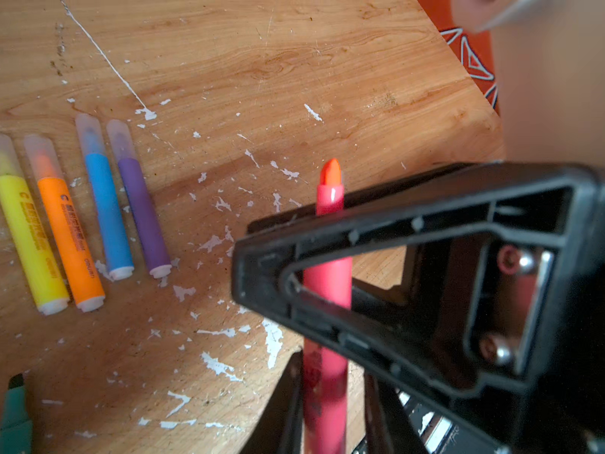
Q: Which object has the greater depth, the yellow pen located at column 29, row 235 or the bench located at column 274, row 59? Tell me briefly.
A: The bench is farther.
Q: Camera-to-pixel column 481, row 300 range? Measure in cm. Tell me briefly.
A: About 6.2 cm from the camera.
Q: Using depth, how far is the yellow pen located at column 29, row 235 from the bench located at column 274, row 59? Measure in cm. Tell me briefly.
A: That's roughly 28.6 cm.
Q: What's the depth to pixel column 46, row 418? Measure in cm. Tell me briefly.
A: Looks like 18.6 cm.
Q: Could you estimate how far pixel column 302, row 233 is from the camera? Measure in cm. Tell me briefly.
A: Its depth is about 6.5 cm.
Q: Give me the depth of pixel column 427, row 27. Measure in cm. Tell me briefly.
A: Roughly 46.2 cm.
Q: Please compare pixel column 359, row 39 and pixel column 36, row 345 and say which is nearer to the camera. Tell me briefly.
A: Pixel column 36, row 345 is closer to the camera.
Q: What is the distance between the camera and pixel column 170, row 263? Measure in cm. Tell me briefly.
A: 22.1 cm.
